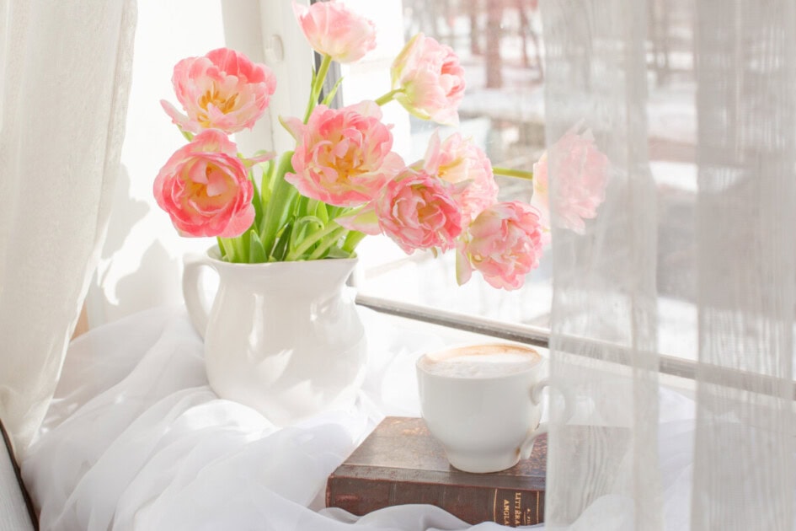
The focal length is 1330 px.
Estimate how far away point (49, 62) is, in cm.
101.0
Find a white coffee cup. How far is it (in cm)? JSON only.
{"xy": [483, 404], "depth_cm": 90.0}
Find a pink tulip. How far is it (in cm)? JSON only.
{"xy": [342, 154], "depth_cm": 91.3}
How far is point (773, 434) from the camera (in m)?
0.716
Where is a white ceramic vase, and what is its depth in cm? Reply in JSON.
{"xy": [279, 334], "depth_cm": 101.1}
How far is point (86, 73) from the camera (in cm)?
100.2
